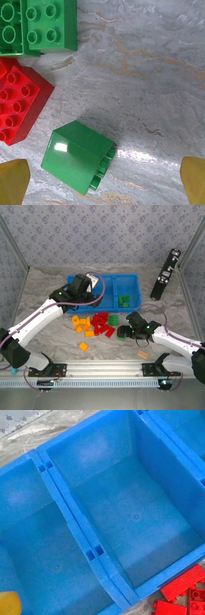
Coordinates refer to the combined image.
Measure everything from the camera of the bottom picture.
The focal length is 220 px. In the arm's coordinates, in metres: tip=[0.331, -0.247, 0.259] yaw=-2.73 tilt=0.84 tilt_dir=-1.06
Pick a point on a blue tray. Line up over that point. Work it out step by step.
Blue tray: at (110, 571)
Where the gripper would land: (144, 607)
Offset right in the picture ≈ -0.031 m
Offset up in the picture ≈ 0.034 m
Picture right, in the arm's axes = (cos(yaw), sin(yaw)) = (cos(-2.73), sin(-2.73)) = (-0.916, -0.400)
Picture up, in the arm's axes = (-sin(yaw), cos(yaw)) = (0.400, -0.916)
Move = offset right × picture right + offset up × picture up = -0.031 × (-0.916, -0.400) + 0.034 × (0.400, -0.916) = (0.042, -0.019) m
Target = tip + move = (0.331, -0.247) + (0.042, -0.019) = (0.373, -0.266) m
Distance to move = √(0.042² + (-0.019)²) = 0.046 m
Lined up before moving (within 0.02 m)? 0.046 ≥ 0.02, so no
